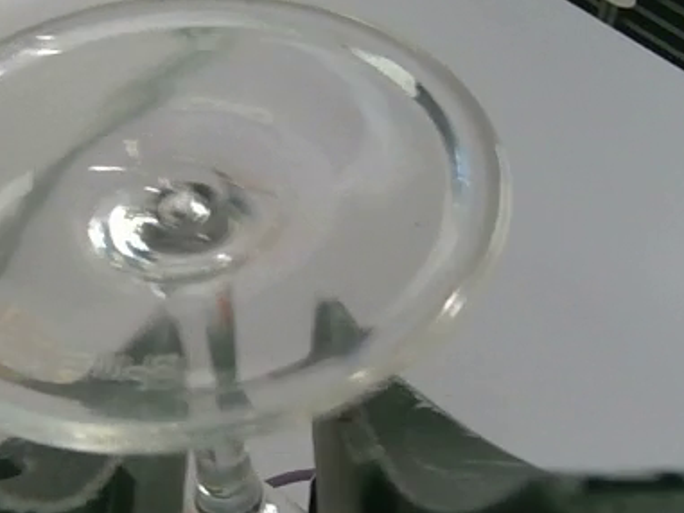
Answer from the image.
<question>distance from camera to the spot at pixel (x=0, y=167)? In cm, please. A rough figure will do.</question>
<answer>11</answer>
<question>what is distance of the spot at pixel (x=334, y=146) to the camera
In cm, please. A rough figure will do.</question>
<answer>11</answer>
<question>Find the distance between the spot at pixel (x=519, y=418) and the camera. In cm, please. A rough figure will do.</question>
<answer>81</answer>
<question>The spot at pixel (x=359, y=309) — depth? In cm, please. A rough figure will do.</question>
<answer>10</answer>
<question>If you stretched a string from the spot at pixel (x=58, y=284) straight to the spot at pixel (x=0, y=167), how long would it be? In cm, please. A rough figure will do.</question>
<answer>2</answer>
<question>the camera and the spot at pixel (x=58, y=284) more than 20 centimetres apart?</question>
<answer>no</answer>
